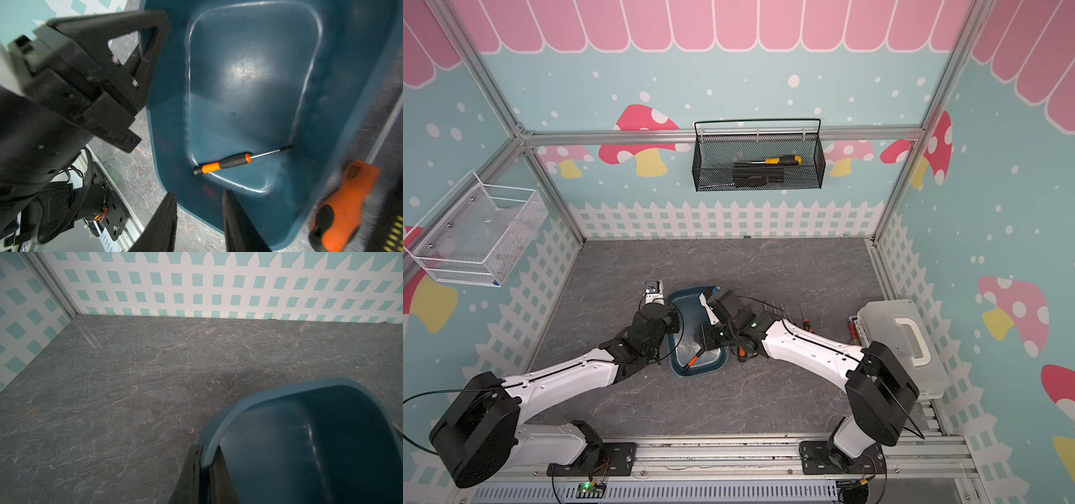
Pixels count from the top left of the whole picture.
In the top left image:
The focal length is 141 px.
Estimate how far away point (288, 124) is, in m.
0.158
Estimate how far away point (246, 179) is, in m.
0.200
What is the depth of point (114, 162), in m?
0.363
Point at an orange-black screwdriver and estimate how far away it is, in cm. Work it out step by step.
Position in the image: (224, 162)
Edges: (193, 171), (290, 147)
Apparent span = sqrt((290 - 193)**2 + (171 - 147)**2) = 100 px
True span ~ 13.7 cm
Depth = focal length * true span / apparent span = 141 * 13.7 / 100 = 19.3 cm
